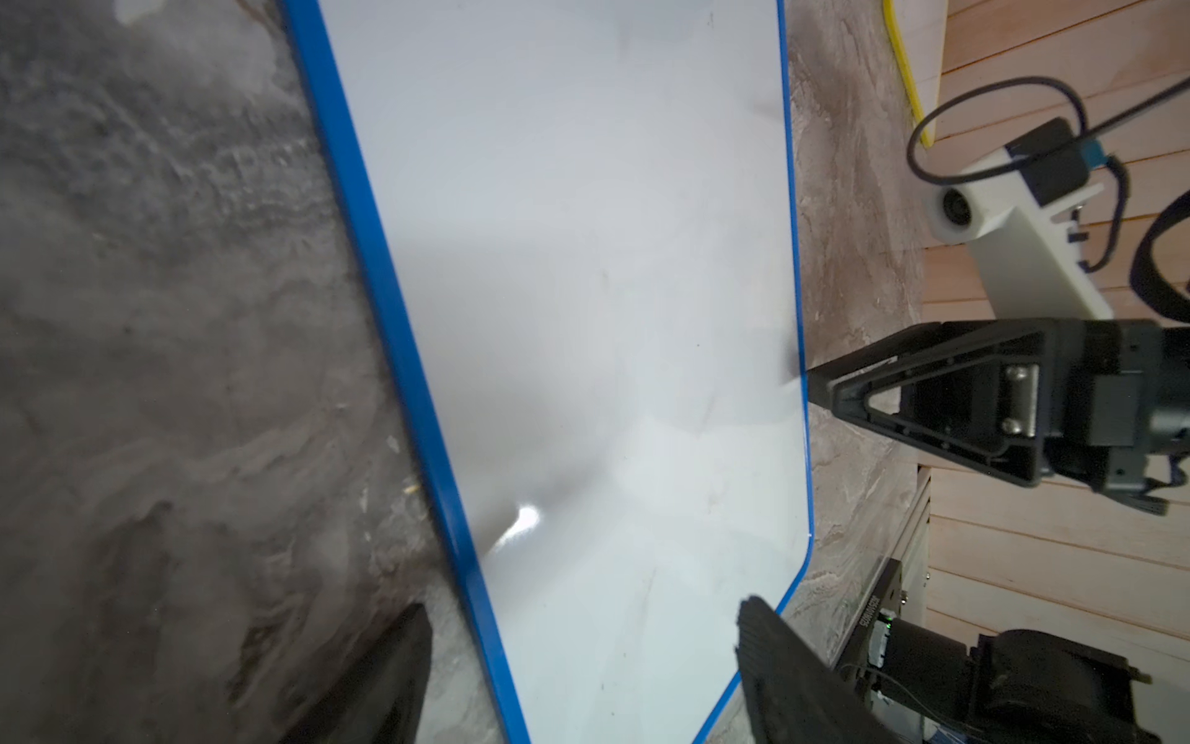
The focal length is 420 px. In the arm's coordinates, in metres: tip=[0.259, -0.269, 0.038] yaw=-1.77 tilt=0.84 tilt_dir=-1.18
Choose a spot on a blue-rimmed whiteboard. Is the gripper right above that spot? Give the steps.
Blue-rimmed whiteboard: at (559, 143)
Spot straight below the gripper: (519, 574)
Gap right in the picture ≈ 0.011 m
Gap up in the picture ≈ 0.110 m
Picture right, in the arm's axes = (cos(yaw), sin(yaw)) = (cos(-1.77), sin(-1.77)) = (-0.198, -0.980)
Picture up, in the arm's axes = (-sin(yaw), cos(yaw)) = (0.980, -0.198)
Move = gap right · picture right + gap up · picture up = 0.011 · (-0.198, -0.980) + 0.110 · (0.980, -0.198) = (0.106, -0.033) m
Goal = tip + move = (0.259, -0.269) + (0.106, -0.033) = (0.365, -0.302) m
Distance to move = √(0.106² + (-0.033)²) = 0.111 m
Lined up (within 0.02 m)? 0.111 ≥ 0.02, so no
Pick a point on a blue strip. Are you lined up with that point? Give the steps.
Blue strip: at (307, 29)
Spot straight below the gripper: (519, 574)
Gap right in the picture ≈ -0.047 m
Gap up in the picture ≈ 0.112 m
Picture right, in the arm's axes = (cos(yaw), sin(yaw)) = (cos(-1.77), sin(-1.77)) = (-0.198, -0.980)
Picture up, in the arm's axes = (-sin(yaw), cos(yaw)) = (0.980, -0.198)
Move = gap right · picture right + gap up · picture up = -0.047 · (-0.198, -0.980) + 0.112 · (0.980, -0.198) = (0.119, 0.024) m
Goal = tip + move = (0.259, -0.269) + (0.119, 0.024) = (0.378, -0.245) m
Distance to move = √(0.119² + 0.024²) = 0.121 m
Lined up (within 0.02 m)? 0.121 ≥ 0.02, so no
